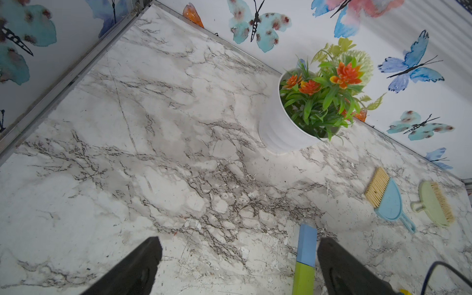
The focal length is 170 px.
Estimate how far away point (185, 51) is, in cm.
37.5
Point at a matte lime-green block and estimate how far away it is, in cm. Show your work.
Location: (303, 279)
Endpoints: (294, 278), (314, 280)
Span in the image = √((314 - 294)² + (280 - 278)²) = 20 px
True span ≈ 3.4 cm
Distance from the camera = focal length · true span / span in the image = 170 · 3.4 / 20 = 28.9 cm
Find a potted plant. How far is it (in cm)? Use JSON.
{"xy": [313, 105], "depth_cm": 23.3}
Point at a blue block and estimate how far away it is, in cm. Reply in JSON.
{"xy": [307, 238], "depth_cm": 30.6}
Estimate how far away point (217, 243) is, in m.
0.269
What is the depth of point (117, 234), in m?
0.233
